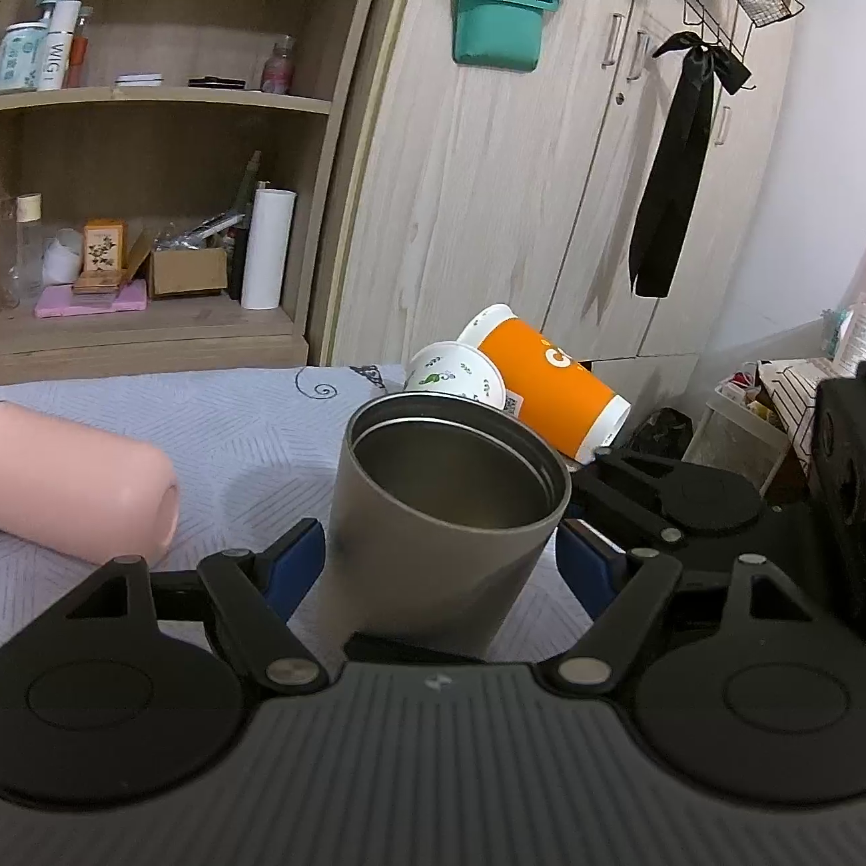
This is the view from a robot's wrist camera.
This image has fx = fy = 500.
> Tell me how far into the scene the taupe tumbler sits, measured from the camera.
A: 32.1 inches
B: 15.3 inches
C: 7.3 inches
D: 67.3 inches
C
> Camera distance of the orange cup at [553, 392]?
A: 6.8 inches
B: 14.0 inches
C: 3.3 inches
B
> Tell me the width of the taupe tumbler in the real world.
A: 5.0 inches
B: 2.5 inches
B
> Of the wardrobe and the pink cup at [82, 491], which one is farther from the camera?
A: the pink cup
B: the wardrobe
B
